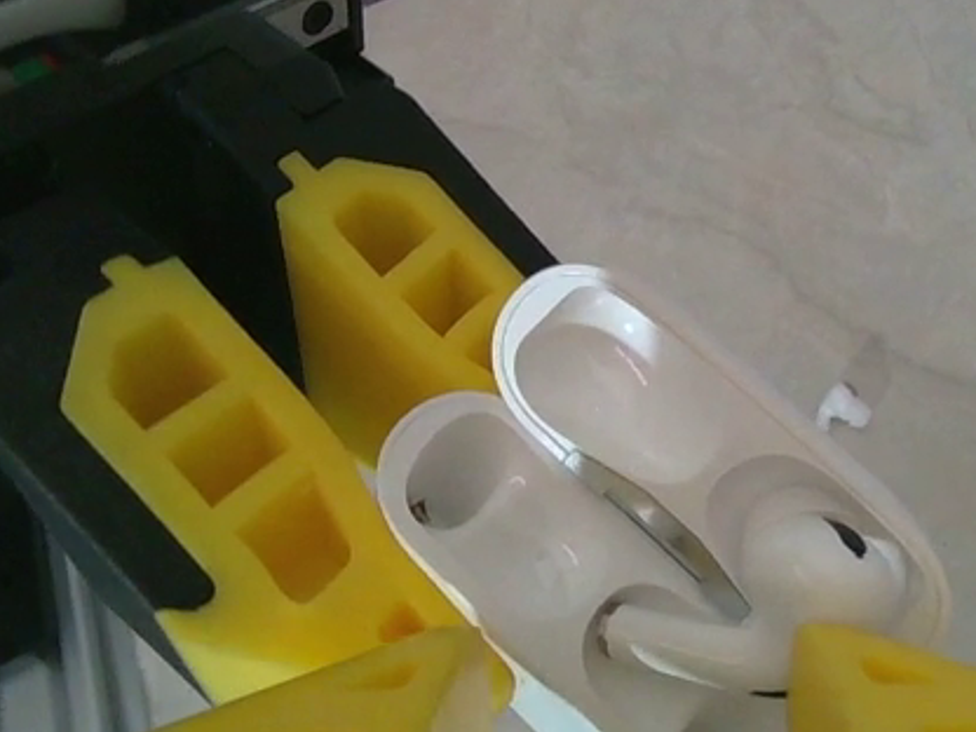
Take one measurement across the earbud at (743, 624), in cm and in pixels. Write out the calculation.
Actual span ≈ 2.8 cm
Edges: (661, 671), (890, 543)
Span in pixels = sqrt((890 - 661)^2 + (671 - 543)^2) = 262 px
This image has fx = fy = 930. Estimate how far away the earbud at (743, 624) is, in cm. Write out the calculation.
Distance from the camera = focal length * actual span / span in pixels = 930 * 2.8 / 262 = 9.9 cm
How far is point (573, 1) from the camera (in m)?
0.620
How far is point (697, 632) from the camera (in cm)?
9.9
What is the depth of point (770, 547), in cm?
10.1
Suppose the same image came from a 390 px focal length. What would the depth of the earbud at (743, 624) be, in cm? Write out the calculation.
Distance from the camera = focal length * actual span / span in pixels = 390 * 2.8 / 262 = 4.2 cm
